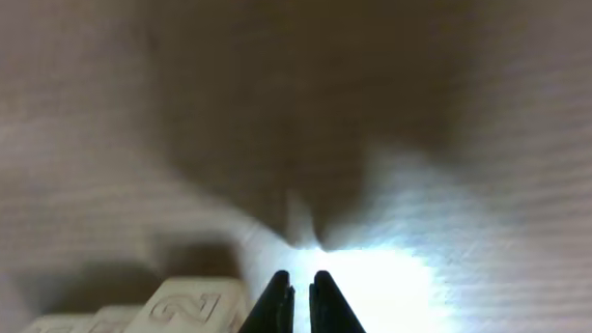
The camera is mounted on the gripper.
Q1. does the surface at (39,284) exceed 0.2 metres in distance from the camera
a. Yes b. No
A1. b. No

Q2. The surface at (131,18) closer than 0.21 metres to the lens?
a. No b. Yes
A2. b. Yes

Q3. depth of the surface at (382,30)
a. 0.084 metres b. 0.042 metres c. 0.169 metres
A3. a. 0.084 metres

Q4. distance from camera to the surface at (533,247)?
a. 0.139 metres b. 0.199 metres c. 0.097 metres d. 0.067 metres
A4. c. 0.097 metres

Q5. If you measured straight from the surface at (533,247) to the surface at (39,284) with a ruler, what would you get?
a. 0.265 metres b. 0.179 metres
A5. b. 0.179 metres

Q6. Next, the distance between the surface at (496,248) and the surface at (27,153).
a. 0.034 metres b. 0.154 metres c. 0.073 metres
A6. b. 0.154 metres

